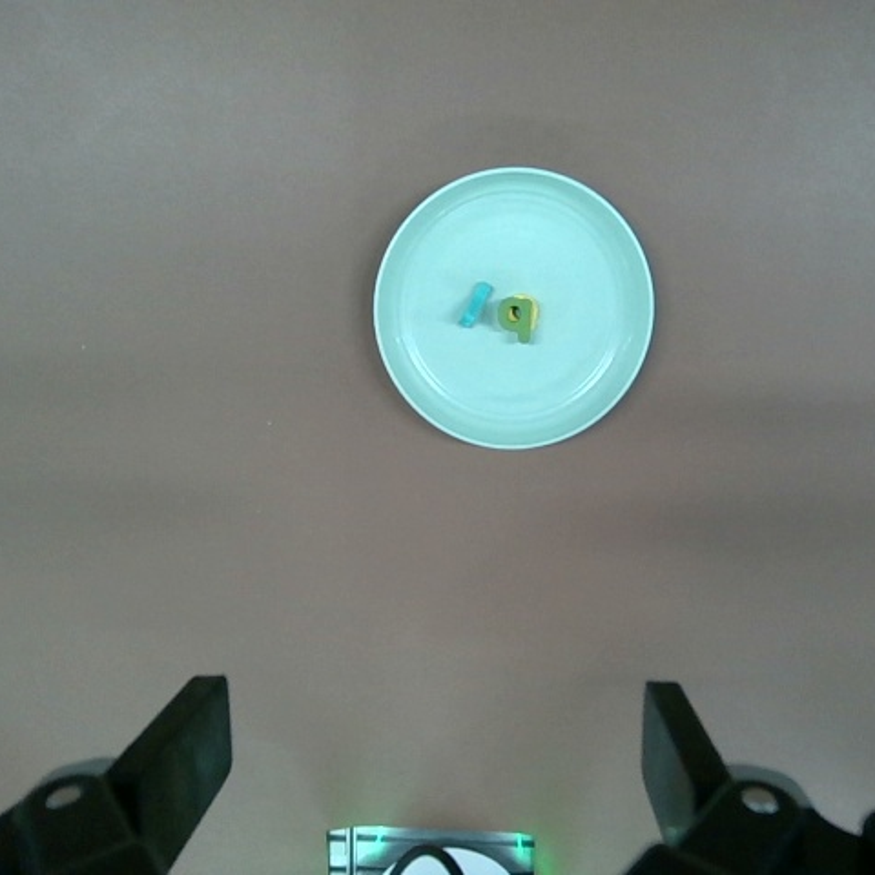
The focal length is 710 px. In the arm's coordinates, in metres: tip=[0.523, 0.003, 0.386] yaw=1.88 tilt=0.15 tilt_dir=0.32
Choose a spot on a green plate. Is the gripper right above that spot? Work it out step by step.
Green plate: at (447, 376)
Going straight down, the gripper lands at: (468, 385)
Error right in the picture: about -0.017 m
Error up in the picture: about 0.006 m
Picture right, in the arm's axes = (cos(yaw), sin(yaw)) = (cos(1.88), sin(1.88)) = (-0.304, 0.953)
Picture up, in the arm's axes = (-sin(yaw), cos(yaw)) = (-0.953, -0.304)
Move = error right * picture right + error up * picture up = -0.017 * (-0.304, 0.953) + 0.006 * (-0.953, -0.304) = (-0.001, -0.018) m
Target = tip + move = (0.523, 0.003) + (-0.001, -0.018) = (0.522, -0.015) m
Length of the move = sqrt((-0.001)^2 + (-0.018)^2) = 0.018 m
Lined up (within 0.02 m)? 0.018 < 0.02, so yes
